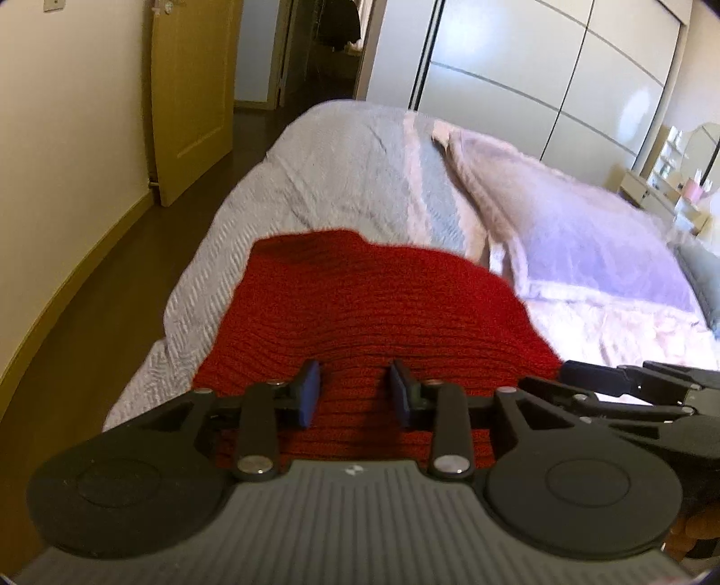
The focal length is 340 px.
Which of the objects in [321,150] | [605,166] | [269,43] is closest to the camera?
[321,150]

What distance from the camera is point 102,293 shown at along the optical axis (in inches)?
40.98

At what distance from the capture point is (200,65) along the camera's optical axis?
135.8cm

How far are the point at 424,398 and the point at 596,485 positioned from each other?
0.208 feet

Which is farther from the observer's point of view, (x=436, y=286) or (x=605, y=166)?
(x=605, y=166)

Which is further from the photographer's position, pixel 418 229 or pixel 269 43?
pixel 269 43

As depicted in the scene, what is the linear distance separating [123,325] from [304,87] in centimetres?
363.1

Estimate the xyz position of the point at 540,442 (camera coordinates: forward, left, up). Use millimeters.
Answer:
(62, -42, -35)

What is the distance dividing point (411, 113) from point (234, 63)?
1470mm

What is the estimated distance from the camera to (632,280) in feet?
1.749

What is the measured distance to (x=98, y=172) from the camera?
1002mm

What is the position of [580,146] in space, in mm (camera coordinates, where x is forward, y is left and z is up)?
(1696, -1479, 930)

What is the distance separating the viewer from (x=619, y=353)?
410 millimetres

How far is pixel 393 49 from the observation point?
1.560m

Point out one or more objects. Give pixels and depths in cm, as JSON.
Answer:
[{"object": "sweater", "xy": [369, 310], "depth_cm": 19.7}, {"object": "bed", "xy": [315, 180], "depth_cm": 52.1}, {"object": "wardrobe", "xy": [540, 76], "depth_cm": 147.9}, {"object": "door", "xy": [189, 99], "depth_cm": 139.6}, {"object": "floor", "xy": [112, 315], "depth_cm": 99.0}, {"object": "pillow", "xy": [585, 229], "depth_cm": 49.9}]

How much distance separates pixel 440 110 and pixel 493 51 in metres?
0.514

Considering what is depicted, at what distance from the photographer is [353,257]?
0.235 meters

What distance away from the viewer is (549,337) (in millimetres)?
402
